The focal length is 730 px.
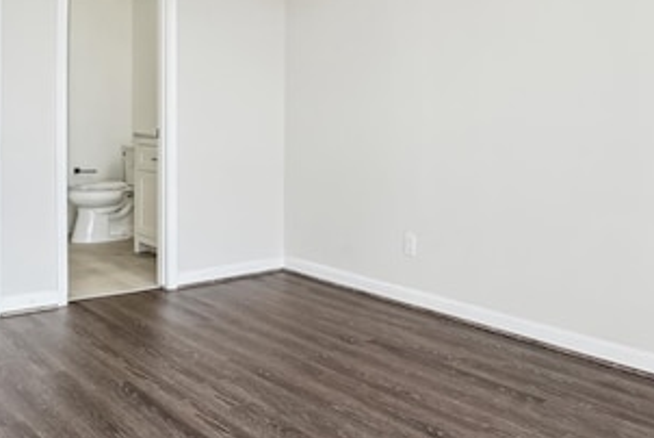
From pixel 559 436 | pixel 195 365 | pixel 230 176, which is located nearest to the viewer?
pixel 559 436

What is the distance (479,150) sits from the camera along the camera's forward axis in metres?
3.74

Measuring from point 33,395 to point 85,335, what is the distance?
2.49ft

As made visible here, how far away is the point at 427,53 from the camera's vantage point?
3.95 m

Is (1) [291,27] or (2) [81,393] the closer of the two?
(2) [81,393]

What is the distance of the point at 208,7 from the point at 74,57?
2.49m

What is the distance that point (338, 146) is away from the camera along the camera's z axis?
15.0ft

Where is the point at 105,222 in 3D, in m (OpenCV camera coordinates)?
(-1.88, 0.02, 6.06)

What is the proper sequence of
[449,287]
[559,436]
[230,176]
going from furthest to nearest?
[230,176]
[449,287]
[559,436]

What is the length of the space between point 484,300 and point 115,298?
207 cm

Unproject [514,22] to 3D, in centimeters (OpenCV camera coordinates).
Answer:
(91, -96, 351)

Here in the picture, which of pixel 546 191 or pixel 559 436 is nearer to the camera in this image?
pixel 559 436

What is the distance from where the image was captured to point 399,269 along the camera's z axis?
427 centimetres

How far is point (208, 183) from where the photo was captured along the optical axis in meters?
4.61

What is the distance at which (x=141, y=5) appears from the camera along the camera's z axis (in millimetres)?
6613

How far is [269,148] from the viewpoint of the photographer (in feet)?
16.1

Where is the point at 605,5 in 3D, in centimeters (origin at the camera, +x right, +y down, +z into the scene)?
(121, -93, 315)

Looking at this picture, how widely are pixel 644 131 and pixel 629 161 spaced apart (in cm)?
15

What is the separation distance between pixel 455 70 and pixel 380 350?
4.90 ft

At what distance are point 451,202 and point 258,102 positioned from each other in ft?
5.16

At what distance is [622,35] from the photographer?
3114 mm

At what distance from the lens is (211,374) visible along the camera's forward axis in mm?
3068

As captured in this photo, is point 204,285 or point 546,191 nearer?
point 546,191
